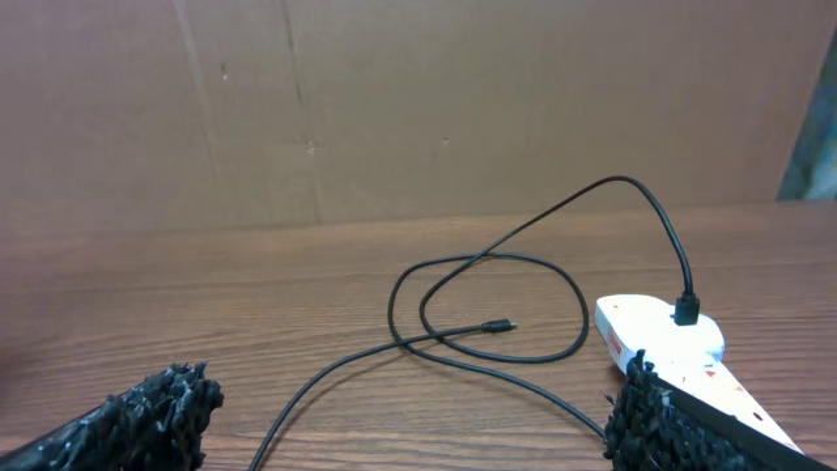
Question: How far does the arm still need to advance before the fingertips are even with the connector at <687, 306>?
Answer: 170 mm forward.

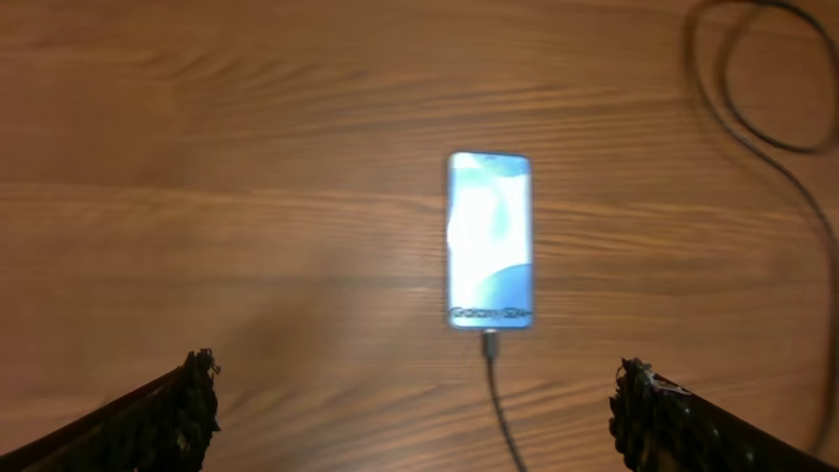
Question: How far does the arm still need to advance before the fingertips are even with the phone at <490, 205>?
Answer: 285 mm forward.

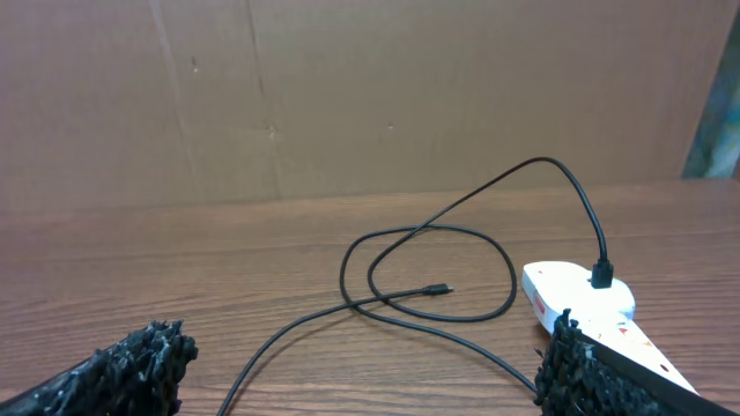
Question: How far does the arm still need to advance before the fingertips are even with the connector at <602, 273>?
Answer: 172 mm forward.

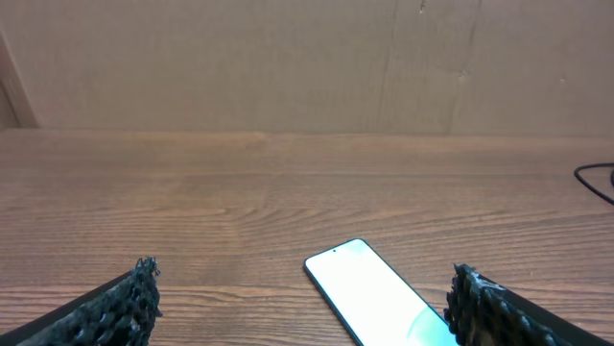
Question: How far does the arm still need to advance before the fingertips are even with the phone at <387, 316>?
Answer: 114 mm forward.

